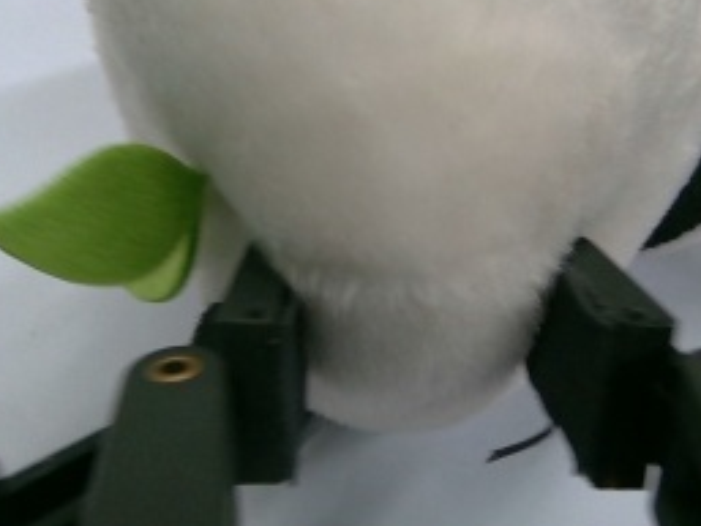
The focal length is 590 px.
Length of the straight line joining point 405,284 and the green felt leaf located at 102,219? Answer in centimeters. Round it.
4 cm
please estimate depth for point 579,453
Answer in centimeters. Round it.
8 cm
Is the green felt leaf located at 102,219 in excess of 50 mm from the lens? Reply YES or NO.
YES
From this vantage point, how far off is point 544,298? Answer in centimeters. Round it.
9 cm
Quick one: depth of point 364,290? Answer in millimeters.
83 mm
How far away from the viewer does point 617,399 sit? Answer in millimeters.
74 mm
